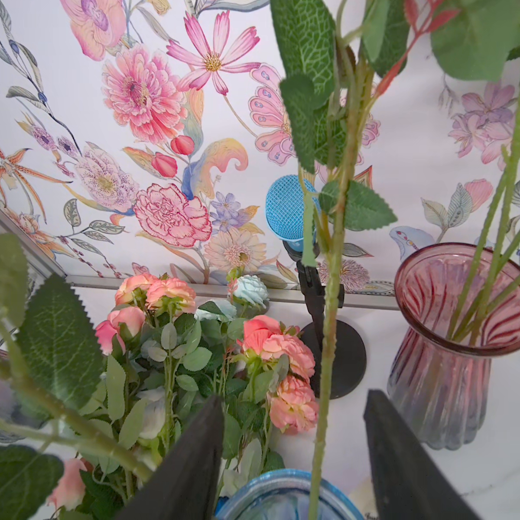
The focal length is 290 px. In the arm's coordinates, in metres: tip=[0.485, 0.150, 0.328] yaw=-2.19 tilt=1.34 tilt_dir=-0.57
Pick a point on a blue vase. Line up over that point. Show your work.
Blue vase: pixel (287, 492)
Where the gripper would land: (328, 491)
Offset right in the image ≈ -0.023 m
Offset up in the image ≈ 0.002 m
Image right, in the arm's axes = (cos(yaw), sin(yaw)) = (cos(-2.19), sin(-2.19)) = (-0.580, -0.814)
Image up, in the arm's axes = (-sin(yaw), cos(yaw)) = (0.814, -0.580)
Move = offset right × image right + offset up × image up = -0.023 × (-0.580, -0.814) + 0.002 × (0.814, -0.580) = (0.015, 0.018) m
Target = tip + move = (0.485, 0.150) + (0.015, 0.018) = (0.500, 0.168) m
Distance to move = √(0.015² + 0.018²) = 0.023 m
Already lined up (within 0.02 m)? 0.023 ≥ 0.02, so no
